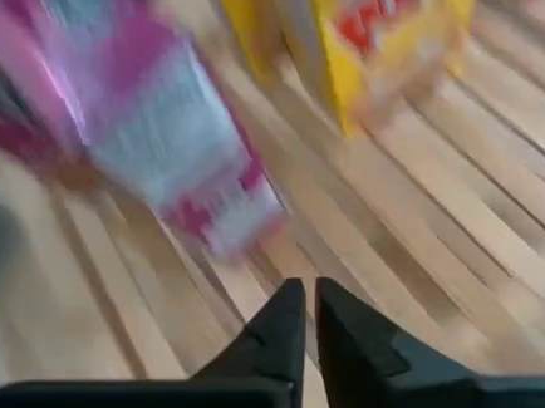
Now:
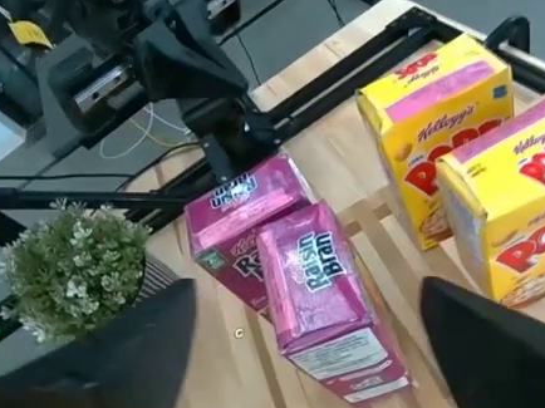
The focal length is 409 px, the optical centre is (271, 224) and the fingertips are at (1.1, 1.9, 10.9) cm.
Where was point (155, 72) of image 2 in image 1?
out of view
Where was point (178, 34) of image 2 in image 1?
out of view
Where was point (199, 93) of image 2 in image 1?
out of view
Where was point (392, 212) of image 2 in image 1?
[224, 48]
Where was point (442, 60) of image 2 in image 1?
out of view
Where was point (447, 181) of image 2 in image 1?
out of view
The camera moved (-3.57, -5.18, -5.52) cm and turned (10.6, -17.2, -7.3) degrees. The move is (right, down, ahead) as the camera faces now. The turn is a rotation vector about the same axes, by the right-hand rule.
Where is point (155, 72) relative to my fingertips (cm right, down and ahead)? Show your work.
In image 1: out of view, so can't triangulate
Depth ≈ 29.3 cm
Right of the camera = (x - centre x) * depth / focal length = (155 - 271) * 29.3 / 409 = -8.3 cm
Down from the camera = (y - centre y) * depth / focal length = (72 - 224) * 29.3 / 409 = -10.9 cm
Offset = (right, down, depth) - fingertips = (-8.3, -10.9, 29.3) - (1.1, 1.9, 10.9) = (-9.4, -12.8, 18.4) cm
Would closing now pinch that exact spot? no
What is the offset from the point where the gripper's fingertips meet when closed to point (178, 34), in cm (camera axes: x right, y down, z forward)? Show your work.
In image 1: out of view, so can't triangulate
Depth ≈ 29.1 cm
Right of the camera = (x - centre x) * depth / focal length = (178 - 271) * 29.1 / 409 = -6.6 cm
Down from the camera = (y - centre y) * depth / focal length = (34 - 224) * 29.1 / 409 = -13.5 cm
Offset = (right, down, depth) - fingertips = (-6.6, -13.5, 29.1) - (1.1, 1.9, 10.9) = (-7.7, -15.4, 18.2) cm
Would closing now pinch that exact spot? no
